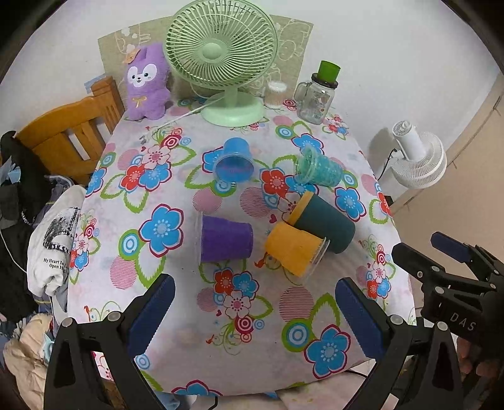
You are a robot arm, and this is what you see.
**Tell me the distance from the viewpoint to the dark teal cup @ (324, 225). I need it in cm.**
28.9 centimetres from the camera.

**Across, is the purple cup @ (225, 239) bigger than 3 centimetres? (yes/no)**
Yes.

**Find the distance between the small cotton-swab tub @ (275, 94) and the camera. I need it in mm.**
Roughly 453 millimetres from the viewpoint.

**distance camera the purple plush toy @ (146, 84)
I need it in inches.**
The camera is 13.5 inches from the purple plush toy @ (146, 84).

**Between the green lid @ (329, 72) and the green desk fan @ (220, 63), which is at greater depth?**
I'd go with the green lid.

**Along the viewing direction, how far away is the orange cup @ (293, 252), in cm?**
26.0 centimetres, roughly.

